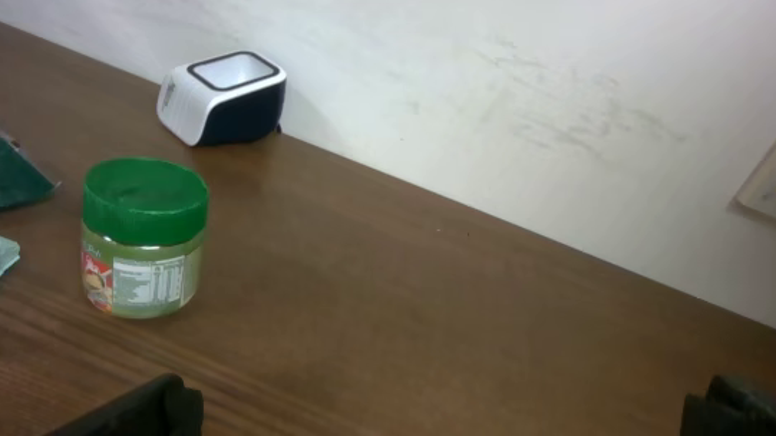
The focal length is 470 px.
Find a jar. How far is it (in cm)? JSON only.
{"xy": [145, 194], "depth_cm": 26.7}
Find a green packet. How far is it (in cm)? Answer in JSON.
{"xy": [6, 184], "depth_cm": 34.7}
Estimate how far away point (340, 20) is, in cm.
56.2
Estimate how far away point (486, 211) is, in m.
0.64
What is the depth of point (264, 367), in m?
0.30
